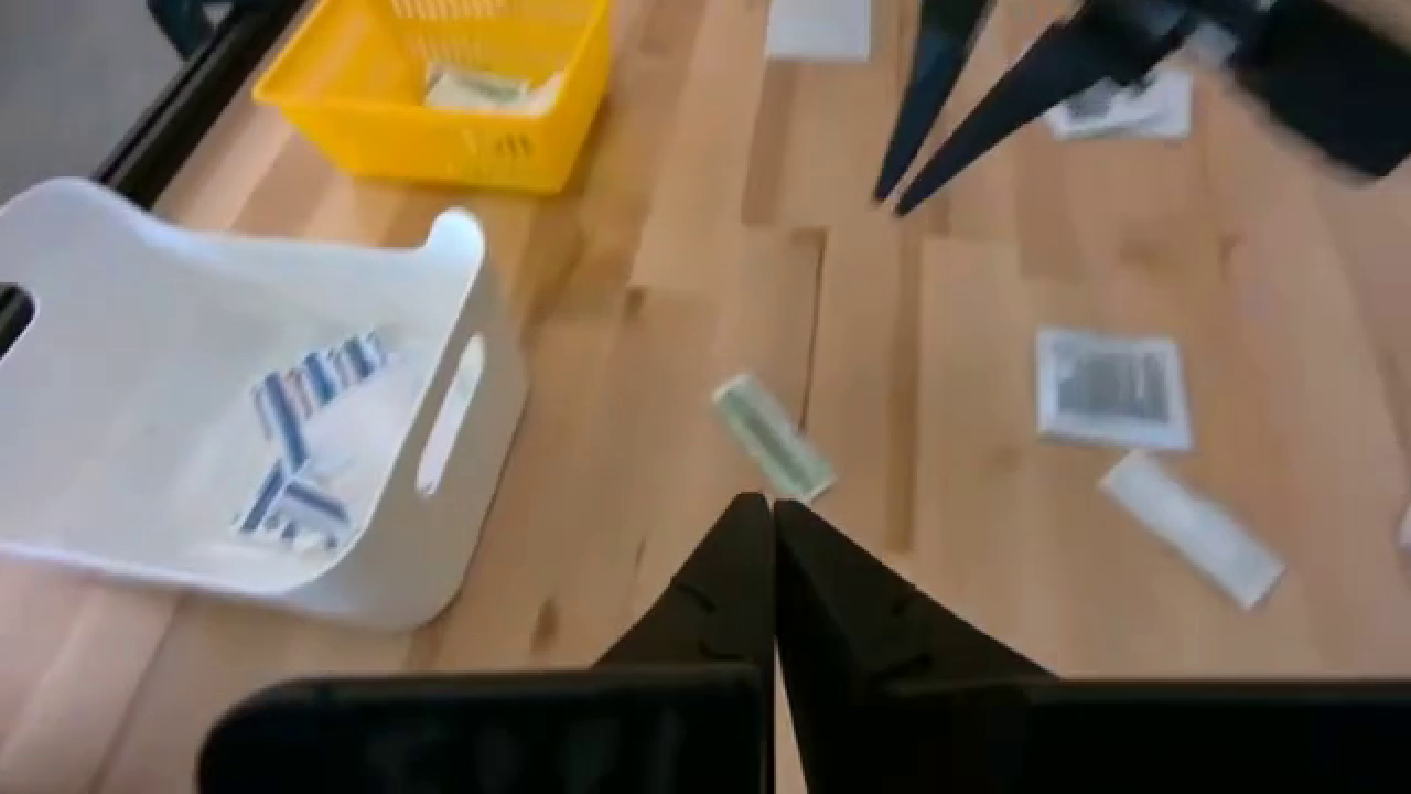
The breadth of the square packet is about 2 inches.
